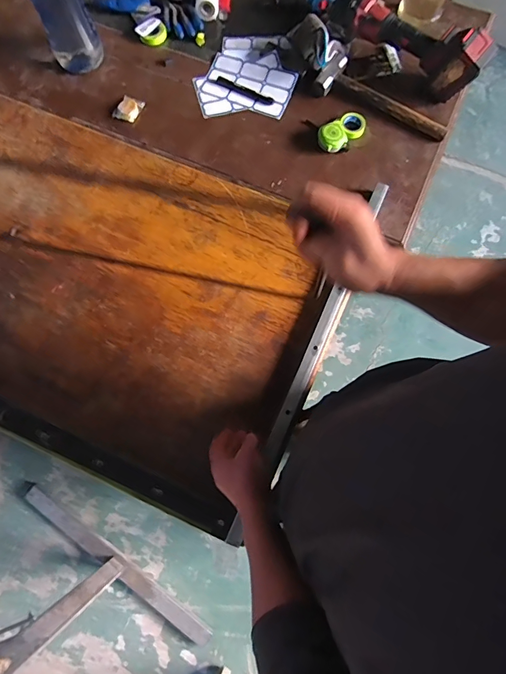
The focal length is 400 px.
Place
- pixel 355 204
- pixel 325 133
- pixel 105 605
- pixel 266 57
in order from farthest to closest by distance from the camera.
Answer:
pixel 105 605, pixel 266 57, pixel 325 133, pixel 355 204

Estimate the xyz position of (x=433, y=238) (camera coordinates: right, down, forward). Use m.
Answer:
(0.721, -0.392, 1.585)

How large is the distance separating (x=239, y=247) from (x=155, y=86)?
0.459 meters

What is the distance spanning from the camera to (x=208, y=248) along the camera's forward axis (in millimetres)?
818

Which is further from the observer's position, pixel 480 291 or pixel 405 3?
pixel 405 3

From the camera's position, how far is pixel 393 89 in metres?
0.918

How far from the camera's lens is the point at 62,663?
1.289 metres

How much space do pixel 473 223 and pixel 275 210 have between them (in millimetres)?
1164

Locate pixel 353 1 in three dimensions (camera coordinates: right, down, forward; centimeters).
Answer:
(21.9, -72.9, 86.3)

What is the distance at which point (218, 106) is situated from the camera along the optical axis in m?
0.914

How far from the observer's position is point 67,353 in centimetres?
76.8

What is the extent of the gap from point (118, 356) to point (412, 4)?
1.091 metres

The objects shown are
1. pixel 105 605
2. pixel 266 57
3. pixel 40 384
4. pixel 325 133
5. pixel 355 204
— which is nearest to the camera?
pixel 355 204

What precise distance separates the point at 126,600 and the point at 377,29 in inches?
69.81

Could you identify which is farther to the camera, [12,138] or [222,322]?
[12,138]

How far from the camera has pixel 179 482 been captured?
0.709m

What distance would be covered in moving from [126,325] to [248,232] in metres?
0.311

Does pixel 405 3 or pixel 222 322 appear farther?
pixel 405 3

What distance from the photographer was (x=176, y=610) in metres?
1.301

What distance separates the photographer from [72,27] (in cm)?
85.8

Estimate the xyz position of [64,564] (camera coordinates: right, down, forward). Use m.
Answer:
(-0.643, 0.775, 1.353)

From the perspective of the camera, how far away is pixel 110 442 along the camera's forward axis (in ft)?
2.394

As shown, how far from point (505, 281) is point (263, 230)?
50.1 centimetres
